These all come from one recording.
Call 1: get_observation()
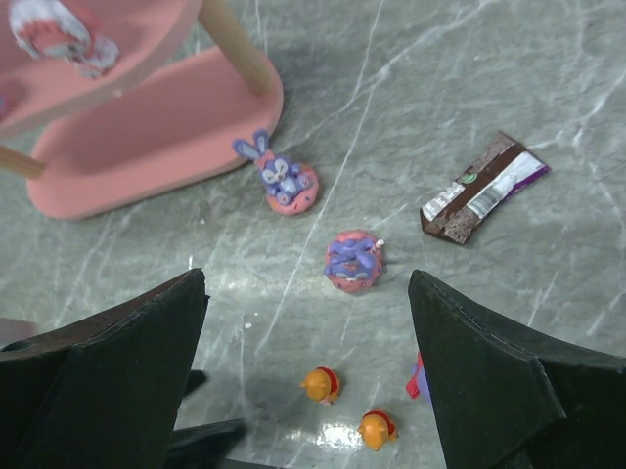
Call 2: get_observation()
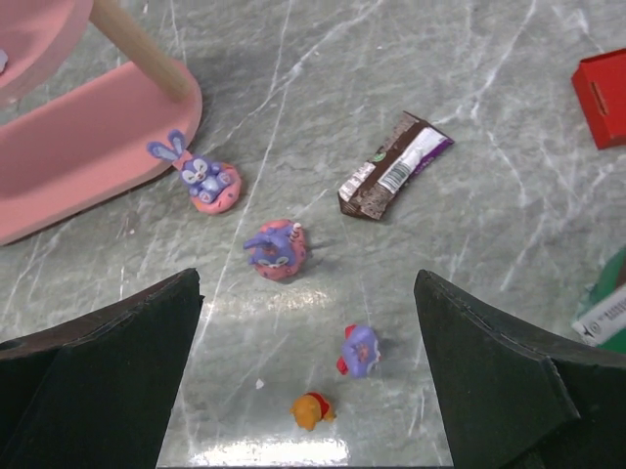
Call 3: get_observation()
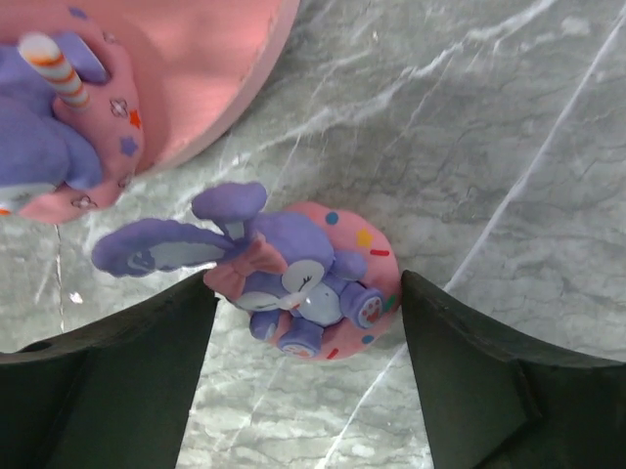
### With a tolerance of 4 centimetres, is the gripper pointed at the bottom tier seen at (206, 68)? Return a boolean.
false

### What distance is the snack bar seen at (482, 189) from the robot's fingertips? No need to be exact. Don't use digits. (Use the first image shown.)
twenty-seven centimetres

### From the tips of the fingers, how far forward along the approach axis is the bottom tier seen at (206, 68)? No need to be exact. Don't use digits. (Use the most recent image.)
four centimetres

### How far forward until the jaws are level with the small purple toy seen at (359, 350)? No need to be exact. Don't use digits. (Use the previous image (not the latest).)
four centimetres

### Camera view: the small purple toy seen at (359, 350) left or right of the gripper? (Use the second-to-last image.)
right

